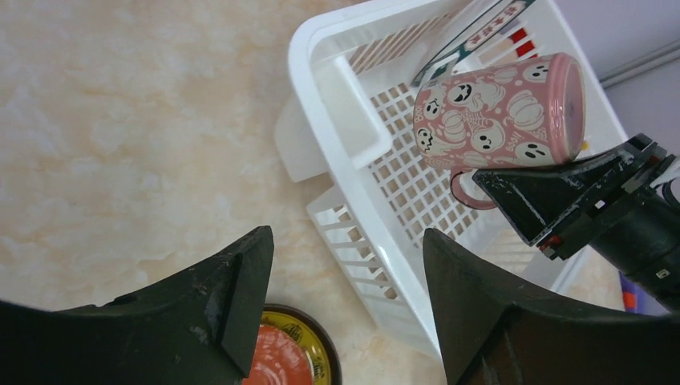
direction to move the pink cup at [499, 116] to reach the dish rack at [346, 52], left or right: left
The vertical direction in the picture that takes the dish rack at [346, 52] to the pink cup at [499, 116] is down.
